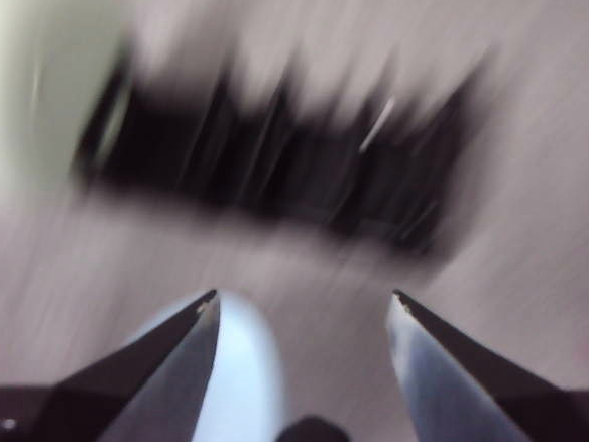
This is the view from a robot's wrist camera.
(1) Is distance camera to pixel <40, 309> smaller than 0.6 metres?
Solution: yes
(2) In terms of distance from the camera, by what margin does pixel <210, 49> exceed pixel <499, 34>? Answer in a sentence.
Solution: My estimate is 0.099 metres.
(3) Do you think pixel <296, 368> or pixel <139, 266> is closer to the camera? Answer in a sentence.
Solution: Pretty sure it's pixel <296, 368>.
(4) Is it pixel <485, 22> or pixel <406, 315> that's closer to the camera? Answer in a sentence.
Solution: It's pixel <406, 315>.
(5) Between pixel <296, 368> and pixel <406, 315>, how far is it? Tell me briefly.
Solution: Straight line: 0.254 metres.
